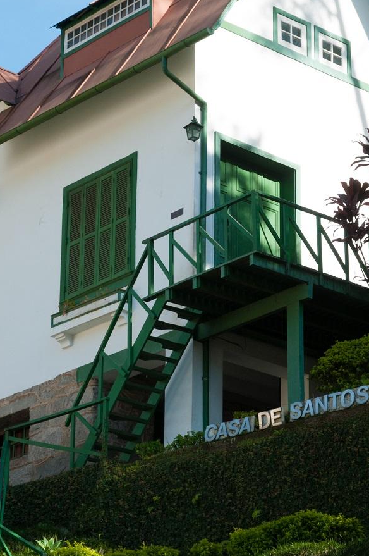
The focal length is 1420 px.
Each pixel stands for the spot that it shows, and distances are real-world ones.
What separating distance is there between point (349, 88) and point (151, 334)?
5687 millimetres

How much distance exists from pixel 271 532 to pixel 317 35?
9877 millimetres

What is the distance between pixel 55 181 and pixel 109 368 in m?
3.84

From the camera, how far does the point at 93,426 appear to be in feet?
61.7

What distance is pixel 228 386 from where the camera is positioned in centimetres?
2133

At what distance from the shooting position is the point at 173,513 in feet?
54.4

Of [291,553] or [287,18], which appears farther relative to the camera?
[287,18]

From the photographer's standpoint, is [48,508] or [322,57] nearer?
[48,508]

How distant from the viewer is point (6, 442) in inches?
690

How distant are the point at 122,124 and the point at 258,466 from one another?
23.0 feet

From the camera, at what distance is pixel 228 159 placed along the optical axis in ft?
67.3

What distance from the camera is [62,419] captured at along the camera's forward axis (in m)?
20.4

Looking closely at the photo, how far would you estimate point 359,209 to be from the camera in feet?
68.3

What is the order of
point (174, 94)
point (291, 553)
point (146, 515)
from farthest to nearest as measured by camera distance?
1. point (174, 94)
2. point (146, 515)
3. point (291, 553)

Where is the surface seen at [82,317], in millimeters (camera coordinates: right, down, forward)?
(-1481, 568, 20695)

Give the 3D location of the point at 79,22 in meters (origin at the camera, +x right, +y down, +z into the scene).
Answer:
(-1.69, -4.10, 22.80)

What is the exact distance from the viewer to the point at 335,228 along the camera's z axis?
67.8 ft

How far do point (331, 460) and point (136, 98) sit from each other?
25.0 ft

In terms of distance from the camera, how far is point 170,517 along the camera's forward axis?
54.4 feet

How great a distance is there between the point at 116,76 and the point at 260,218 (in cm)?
296

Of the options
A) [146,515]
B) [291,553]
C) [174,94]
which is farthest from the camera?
[174,94]

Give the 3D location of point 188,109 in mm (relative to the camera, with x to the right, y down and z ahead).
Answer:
(58, -2367, 20005)
